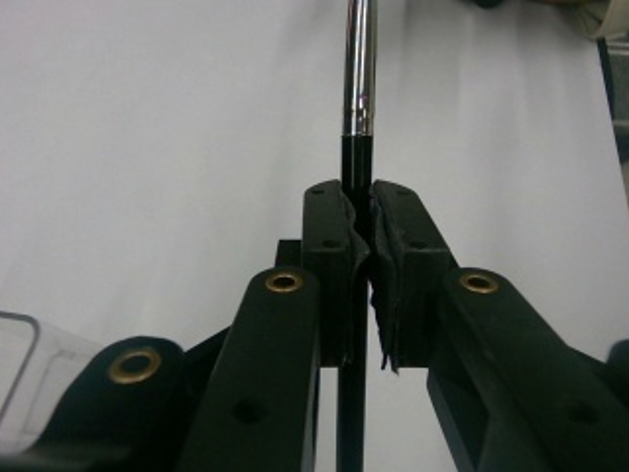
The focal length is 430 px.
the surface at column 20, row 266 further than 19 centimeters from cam Yes.
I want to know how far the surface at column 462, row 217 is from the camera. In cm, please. Around 23.7 centimeters.
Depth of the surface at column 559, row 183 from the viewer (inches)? Around 9.4 inches.
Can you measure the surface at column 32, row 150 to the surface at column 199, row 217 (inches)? Around 5.4 inches.
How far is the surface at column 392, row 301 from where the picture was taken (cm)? Around 8.5 centimeters.
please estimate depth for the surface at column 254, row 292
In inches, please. Around 2.9 inches.
